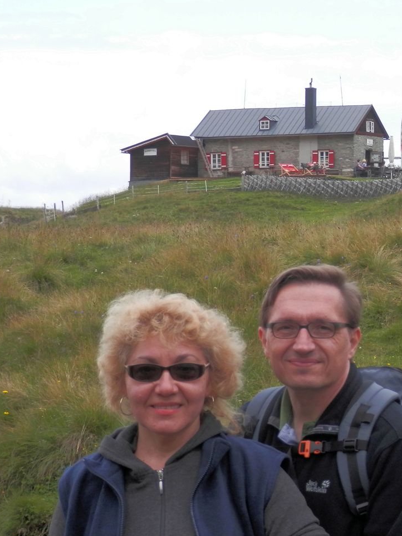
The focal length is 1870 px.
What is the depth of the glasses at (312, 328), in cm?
336.0
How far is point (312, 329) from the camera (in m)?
3.338
